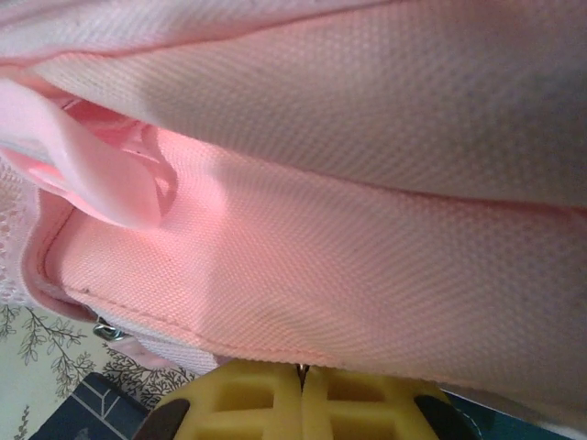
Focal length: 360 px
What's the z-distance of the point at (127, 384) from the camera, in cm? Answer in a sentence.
The point at (127, 384) lies at roughly 14.8 cm from the camera.
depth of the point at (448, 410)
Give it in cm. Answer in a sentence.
In this image, the depth of the point at (448, 410) is roughly 5.8 cm.
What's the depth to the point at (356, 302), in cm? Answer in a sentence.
The range from the camera to the point at (356, 302) is 6.5 cm.
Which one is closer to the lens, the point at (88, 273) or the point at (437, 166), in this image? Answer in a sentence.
Comparing the point at (88, 273) with the point at (437, 166), the nearer to the camera is the point at (437, 166).
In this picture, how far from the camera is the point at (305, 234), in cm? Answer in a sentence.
From where the picture was taken, the point at (305, 234) is about 6.7 cm away.
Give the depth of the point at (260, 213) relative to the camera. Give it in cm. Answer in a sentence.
In this image, the depth of the point at (260, 213) is roughly 7.0 cm.
